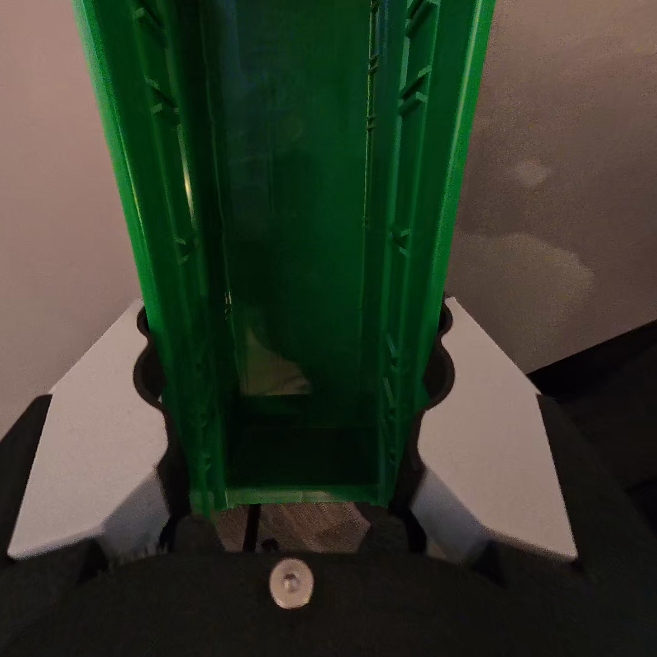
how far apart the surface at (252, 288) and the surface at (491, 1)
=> 14.2 cm
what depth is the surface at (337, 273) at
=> 19.4 cm
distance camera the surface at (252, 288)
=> 19.4 cm
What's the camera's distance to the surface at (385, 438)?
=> 17.7 cm
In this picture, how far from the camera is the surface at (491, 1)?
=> 9.2 cm
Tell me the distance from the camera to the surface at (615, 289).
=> 31.7 cm
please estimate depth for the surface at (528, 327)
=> 32.2 cm
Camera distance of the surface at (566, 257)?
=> 30.4 cm
